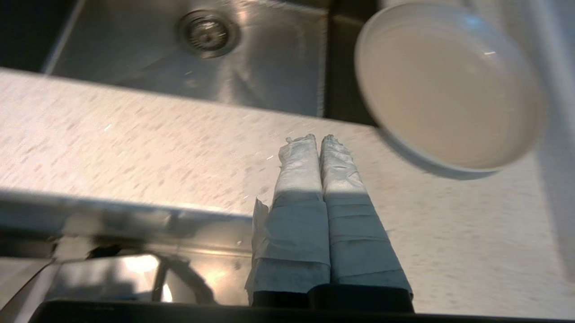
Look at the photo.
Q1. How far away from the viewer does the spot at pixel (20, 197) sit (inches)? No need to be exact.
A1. about 9 inches

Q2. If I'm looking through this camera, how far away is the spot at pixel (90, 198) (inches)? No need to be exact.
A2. about 8 inches

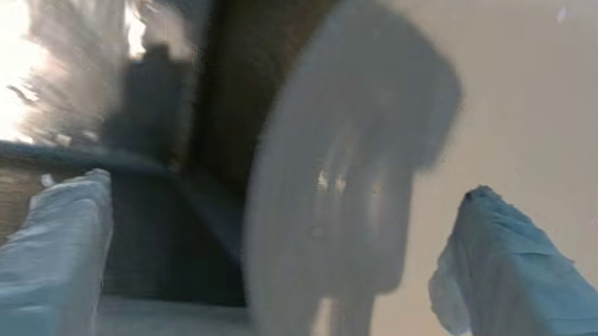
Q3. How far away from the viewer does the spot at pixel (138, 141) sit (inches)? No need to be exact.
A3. about 16 inches

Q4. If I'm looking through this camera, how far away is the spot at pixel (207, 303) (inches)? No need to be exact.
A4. about 8 inches

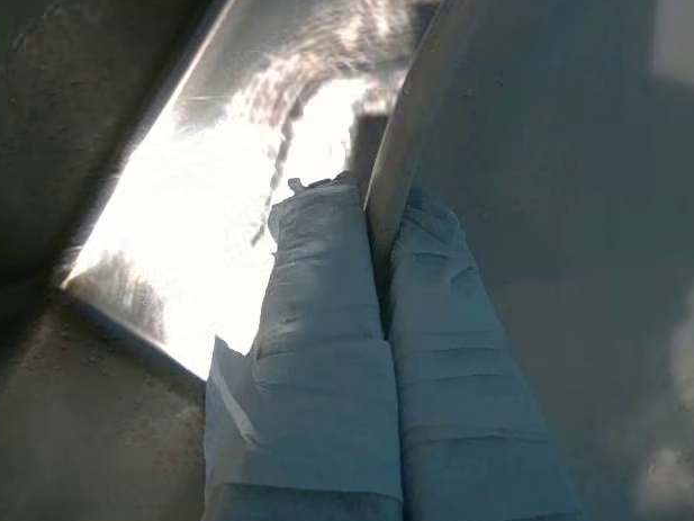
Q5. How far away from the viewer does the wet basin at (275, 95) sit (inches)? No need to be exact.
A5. about 16 inches

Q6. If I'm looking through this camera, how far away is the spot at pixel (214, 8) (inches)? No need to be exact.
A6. about 16 inches

